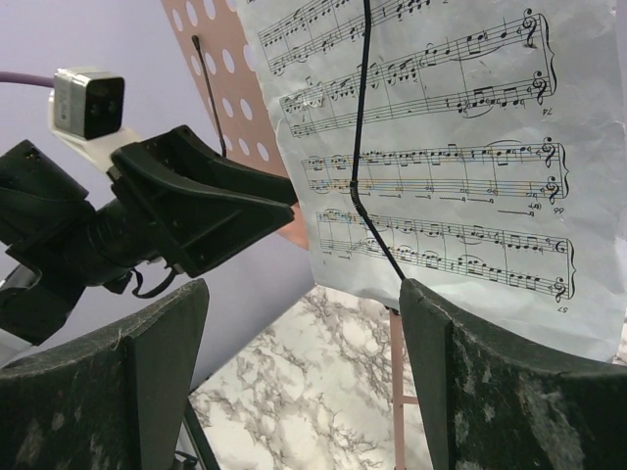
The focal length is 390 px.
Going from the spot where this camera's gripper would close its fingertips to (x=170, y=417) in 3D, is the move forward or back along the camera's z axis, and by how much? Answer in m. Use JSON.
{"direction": "back", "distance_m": 0.038}

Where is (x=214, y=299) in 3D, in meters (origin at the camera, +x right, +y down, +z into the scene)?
(-0.230, 0.137, 0.860)

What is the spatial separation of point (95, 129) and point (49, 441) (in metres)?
0.247

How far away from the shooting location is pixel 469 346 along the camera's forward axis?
0.268ft

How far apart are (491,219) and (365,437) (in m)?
0.541

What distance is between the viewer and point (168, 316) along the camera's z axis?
4.34 inches

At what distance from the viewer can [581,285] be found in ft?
0.563

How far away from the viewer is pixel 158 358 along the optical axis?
103 millimetres

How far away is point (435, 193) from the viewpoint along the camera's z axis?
213 mm

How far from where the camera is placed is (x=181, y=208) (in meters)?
0.256

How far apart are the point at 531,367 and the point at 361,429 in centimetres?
64.2

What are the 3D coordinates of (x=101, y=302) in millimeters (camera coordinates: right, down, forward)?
(-415, 124, 734)

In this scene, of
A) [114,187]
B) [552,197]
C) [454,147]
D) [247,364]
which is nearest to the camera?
[552,197]

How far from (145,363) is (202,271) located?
177 millimetres

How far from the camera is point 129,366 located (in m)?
0.088

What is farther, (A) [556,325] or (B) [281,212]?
(B) [281,212]

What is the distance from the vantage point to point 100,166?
259 mm

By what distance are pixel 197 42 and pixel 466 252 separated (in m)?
0.309

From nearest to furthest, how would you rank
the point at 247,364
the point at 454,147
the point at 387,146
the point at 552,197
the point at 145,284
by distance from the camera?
the point at 552,197, the point at 454,147, the point at 387,146, the point at 145,284, the point at 247,364

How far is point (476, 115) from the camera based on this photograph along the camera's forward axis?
167 mm

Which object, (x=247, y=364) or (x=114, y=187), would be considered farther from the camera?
(x=247, y=364)

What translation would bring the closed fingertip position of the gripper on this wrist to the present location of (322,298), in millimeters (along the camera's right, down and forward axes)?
(21, 124, 766)

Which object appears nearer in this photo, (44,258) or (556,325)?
(556,325)

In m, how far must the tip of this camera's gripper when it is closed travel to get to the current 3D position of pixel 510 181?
0.106

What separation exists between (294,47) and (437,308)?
0.200 meters

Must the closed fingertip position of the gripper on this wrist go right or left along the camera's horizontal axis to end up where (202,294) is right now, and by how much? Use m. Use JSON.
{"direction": "left", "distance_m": 0.037}

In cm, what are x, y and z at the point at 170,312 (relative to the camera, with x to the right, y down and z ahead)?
(-4.3, 2.2, 11.3)
